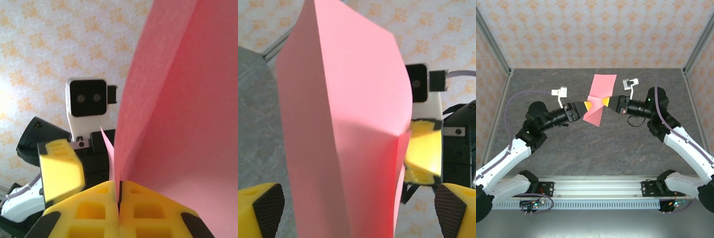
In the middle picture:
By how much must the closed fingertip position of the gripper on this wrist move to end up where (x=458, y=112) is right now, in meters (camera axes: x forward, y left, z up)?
(0.177, -0.141, 0.044)

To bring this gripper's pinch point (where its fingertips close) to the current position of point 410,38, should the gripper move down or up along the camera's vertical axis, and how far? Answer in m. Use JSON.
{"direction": "up", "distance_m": 0.321}

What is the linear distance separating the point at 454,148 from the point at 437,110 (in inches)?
1.70

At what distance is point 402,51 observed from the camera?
0.706 meters

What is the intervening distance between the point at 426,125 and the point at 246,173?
1.376 ft

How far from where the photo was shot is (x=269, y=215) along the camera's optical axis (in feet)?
0.263

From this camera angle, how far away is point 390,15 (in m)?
0.709

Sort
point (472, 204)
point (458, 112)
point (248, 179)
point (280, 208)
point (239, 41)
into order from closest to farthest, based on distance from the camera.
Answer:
point (472, 204), point (280, 208), point (458, 112), point (248, 179), point (239, 41)

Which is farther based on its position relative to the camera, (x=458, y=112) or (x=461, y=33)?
(x=461, y=33)

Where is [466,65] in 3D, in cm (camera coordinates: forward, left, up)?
(66.0, -37.2, 18.3)

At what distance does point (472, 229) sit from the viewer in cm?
6.4

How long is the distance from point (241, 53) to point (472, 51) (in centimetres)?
78.9

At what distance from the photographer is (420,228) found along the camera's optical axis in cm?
71.0

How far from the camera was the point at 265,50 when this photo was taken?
2.690 ft

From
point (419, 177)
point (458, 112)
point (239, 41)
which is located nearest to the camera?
point (419, 177)

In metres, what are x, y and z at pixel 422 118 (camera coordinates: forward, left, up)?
(0.208, -0.070, 0.001)

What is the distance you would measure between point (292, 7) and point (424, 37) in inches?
19.11

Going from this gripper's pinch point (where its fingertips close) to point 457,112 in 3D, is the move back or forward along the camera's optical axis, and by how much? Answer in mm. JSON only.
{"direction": "forward", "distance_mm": 181}

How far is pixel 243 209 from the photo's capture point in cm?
6.5

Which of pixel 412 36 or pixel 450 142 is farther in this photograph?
pixel 412 36

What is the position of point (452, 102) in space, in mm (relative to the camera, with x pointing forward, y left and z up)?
(686, -337, 57)

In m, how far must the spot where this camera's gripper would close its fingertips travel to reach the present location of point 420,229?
0.756

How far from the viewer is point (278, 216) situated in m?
0.088

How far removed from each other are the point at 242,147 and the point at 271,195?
449mm

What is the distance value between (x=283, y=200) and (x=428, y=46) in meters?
0.716

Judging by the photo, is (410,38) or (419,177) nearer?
(419,177)

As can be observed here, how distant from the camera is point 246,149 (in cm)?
46.6
